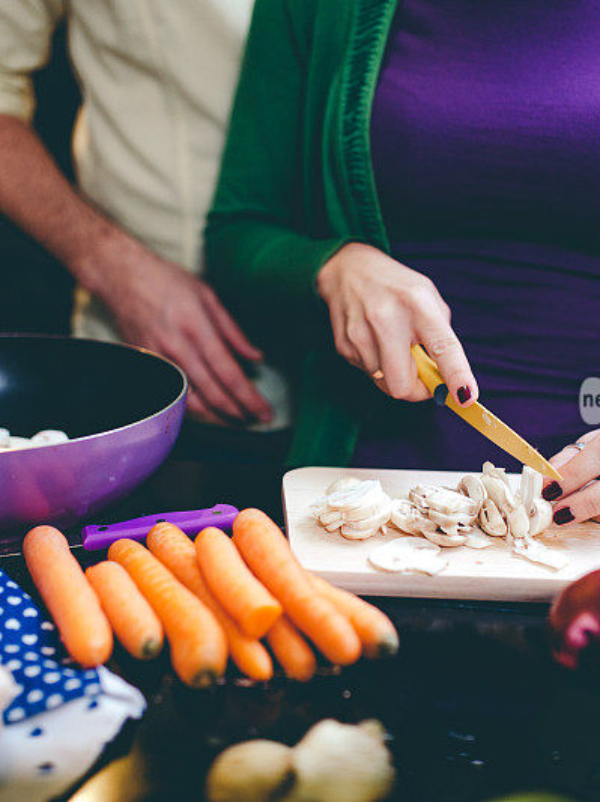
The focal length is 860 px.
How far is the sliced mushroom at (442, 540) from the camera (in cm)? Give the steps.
Opposite edges: (423, 533), (466, 539)
True size ≈ 4.2 cm
Size in pixels = sqrt((466 - 423)^2 + (539 - 533)^2) = 43 px
Depth = focal length * true size / size in pixels = 860 * 4.2 / 43 = 84.0 cm
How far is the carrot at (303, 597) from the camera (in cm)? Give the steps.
Opposite edges: (238, 514), (352, 663)
True size ≈ 15.6 cm
Size in pixels = sqrt((352 - 238)^2 + (663 - 514)^2) = 188 px
Depth = focal length * true size / size in pixels = 860 * 15.6 / 188 = 71.4 cm
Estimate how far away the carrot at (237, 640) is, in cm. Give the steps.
Opposite edges: (156, 526), (269, 678)
True size ≈ 16.4 cm
Size in pixels = sqrt((269 - 156)^2 + (678 - 526)^2) = 189 px
Depth = focal length * true size / size in pixels = 860 * 16.4 / 189 = 74.6 cm
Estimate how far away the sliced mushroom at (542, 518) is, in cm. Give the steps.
Opposite edges: (541, 499), (539, 535)
True size ≈ 3.6 cm
Size in pixels = sqrt((541 - 539)^2 + (535 - 499)^2) = 36 px
Depth = focal length * true size / size in pixels = 860 * 3.6 / 36 = 86.0 cm
